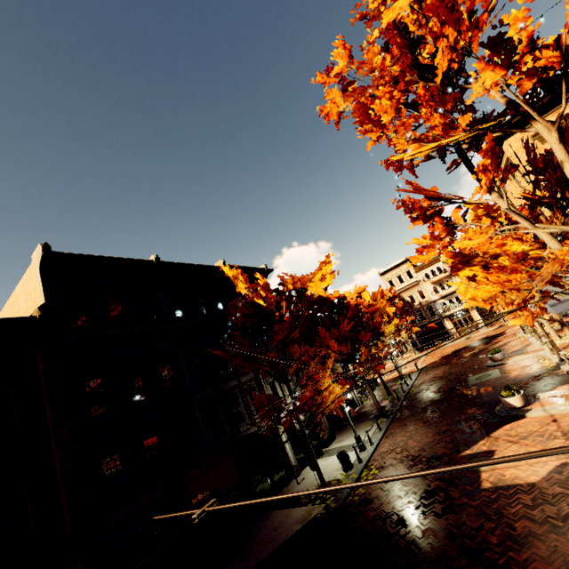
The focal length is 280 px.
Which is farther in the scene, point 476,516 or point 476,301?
point 476,301

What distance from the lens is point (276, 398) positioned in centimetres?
1614

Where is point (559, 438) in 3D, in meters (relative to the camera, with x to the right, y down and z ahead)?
(9.70, 5.44, 10.03)

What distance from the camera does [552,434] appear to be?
10445mm

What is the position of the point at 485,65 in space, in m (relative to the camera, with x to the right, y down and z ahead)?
(4.87, -5.30, 6.89)

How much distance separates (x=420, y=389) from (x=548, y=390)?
10.8 metres

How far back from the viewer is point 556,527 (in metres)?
6.89

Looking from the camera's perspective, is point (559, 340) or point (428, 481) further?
point (559, 340)

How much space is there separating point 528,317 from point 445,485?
37.1 feet

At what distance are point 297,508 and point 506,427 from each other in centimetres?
992

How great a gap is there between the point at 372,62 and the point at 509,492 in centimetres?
1551

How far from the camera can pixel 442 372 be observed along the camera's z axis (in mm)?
26625

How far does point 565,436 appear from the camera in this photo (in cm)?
998

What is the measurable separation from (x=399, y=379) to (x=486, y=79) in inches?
1163

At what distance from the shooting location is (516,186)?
2120cm

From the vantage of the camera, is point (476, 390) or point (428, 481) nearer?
point (428, 481)

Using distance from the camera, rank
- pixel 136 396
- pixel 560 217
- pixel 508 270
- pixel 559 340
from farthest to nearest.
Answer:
pixel 559 340 → pixel 136 396 → pixel 560 217 → pixel 508 270

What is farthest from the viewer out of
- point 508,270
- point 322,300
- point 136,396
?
point 322,300

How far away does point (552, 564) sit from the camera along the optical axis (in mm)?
6109

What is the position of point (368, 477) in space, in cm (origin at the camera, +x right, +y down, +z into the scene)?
(391, 901, 1325)

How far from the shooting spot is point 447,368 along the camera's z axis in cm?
2706

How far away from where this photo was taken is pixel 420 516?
9.30 metres

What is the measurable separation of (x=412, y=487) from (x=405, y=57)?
15363mm
